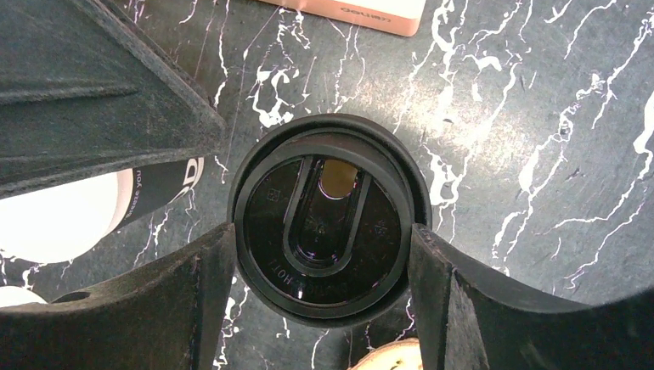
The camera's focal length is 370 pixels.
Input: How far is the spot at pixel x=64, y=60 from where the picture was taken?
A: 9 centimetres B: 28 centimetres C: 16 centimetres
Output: A
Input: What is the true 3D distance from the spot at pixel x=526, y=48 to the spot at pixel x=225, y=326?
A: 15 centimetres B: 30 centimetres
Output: B
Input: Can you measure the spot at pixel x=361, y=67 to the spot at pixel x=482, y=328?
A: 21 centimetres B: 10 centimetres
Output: A
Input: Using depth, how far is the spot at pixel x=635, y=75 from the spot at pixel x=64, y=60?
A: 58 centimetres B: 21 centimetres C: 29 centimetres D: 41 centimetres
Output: C
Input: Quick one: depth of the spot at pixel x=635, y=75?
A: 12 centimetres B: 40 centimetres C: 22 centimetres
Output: C
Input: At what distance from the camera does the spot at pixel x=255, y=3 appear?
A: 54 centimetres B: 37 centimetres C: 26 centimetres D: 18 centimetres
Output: C
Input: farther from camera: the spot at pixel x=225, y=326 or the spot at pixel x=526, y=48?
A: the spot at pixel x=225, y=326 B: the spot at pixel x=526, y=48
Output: A
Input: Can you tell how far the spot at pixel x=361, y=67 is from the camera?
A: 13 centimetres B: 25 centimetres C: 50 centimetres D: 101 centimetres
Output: B
